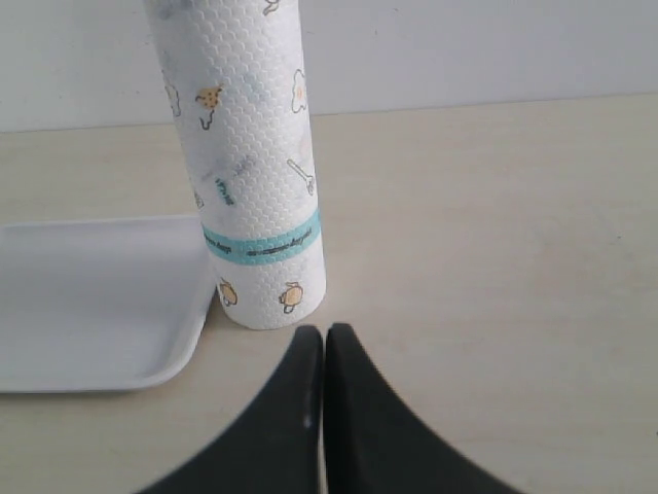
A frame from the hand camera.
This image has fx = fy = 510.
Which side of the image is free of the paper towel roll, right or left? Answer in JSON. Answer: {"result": "right"}
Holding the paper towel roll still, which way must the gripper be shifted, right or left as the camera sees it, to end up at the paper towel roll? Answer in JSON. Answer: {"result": "left"}
